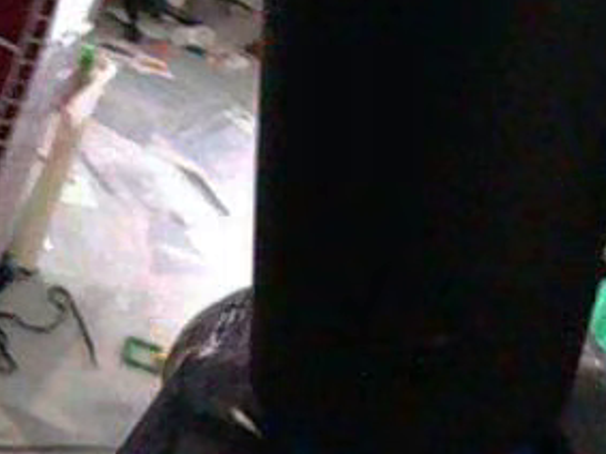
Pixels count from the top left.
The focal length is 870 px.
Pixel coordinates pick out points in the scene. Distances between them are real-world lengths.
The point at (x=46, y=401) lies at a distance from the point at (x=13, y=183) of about 51.5 cm.
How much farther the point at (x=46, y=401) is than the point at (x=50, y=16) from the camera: 57.2 cm.
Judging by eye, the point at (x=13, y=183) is 82.0 cm from the camera.
